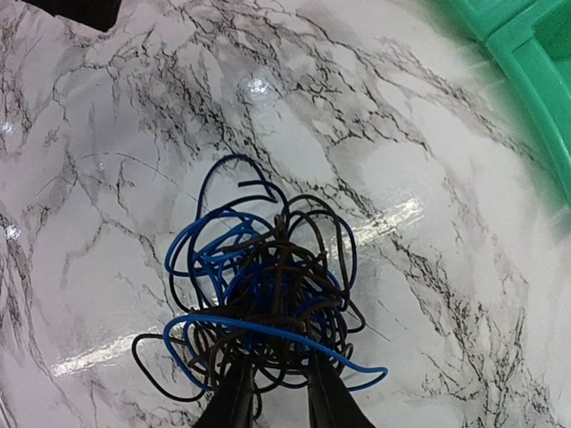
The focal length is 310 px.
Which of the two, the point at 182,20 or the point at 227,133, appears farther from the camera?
the point at 182,20

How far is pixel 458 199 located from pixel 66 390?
0.263 metres

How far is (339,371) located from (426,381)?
0.047 m

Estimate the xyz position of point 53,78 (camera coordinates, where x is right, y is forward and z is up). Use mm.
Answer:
(-193, 199, 115)

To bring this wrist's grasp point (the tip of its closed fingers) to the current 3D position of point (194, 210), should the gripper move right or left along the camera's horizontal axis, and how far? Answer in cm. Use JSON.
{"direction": "left", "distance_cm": 4.5}

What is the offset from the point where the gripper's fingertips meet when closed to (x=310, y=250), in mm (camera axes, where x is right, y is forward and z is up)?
(15, 53, 33)

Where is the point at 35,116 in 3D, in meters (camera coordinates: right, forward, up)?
(-0.202, 0.192, 0.079)

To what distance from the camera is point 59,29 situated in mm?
216

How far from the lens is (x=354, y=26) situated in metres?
0.171

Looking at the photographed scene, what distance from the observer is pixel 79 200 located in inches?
6.64

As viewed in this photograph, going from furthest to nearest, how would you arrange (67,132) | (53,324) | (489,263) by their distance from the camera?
1. (67,132)
2. (53,324)
3. (489,263)

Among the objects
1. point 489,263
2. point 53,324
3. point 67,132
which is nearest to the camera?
point 489,263

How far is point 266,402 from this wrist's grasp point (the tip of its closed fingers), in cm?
5.9

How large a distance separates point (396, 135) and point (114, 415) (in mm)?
229

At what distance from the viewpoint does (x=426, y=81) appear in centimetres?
15.8

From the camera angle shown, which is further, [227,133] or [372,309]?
[227,133]

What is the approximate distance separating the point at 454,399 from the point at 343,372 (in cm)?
6.4

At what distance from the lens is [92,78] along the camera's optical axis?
190 millimetres

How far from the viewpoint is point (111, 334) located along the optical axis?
0.149 m

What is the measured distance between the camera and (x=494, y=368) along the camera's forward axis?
0.397ft

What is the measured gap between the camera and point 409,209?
145 mm

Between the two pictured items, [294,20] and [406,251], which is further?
[294,20]

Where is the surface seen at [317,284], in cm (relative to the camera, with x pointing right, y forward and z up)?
(1.8, 13.7, -3.3)

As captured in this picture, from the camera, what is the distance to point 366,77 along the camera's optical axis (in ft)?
0.532

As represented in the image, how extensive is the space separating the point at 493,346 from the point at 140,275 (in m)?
0.194

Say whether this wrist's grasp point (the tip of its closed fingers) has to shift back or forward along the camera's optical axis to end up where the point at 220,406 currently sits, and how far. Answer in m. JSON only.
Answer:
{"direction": "back", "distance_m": 0.030}

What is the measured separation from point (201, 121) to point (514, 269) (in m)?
0.194
